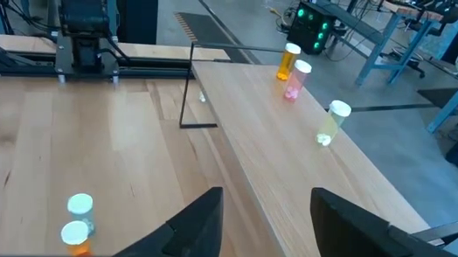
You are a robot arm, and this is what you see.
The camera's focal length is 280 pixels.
### Which direction, left or right, must x grow across the image so that the pale yellow bottle seen at (339, 112) gets a smaller x than the white cap seen at (75, 230)?
left

### If a robot told to pick up whichever of the pale yellow bottle seen at (339, 112) or the white cap seen at (75, 230) is on the right grabbed the wrong one, which did it grab?
the white cap

### If the screen darkens row by row starting at the bottom, which of the white cap seen at (75, 230) or the pale yellow bottle seen at (339, 112) goes dark first?
the white cap

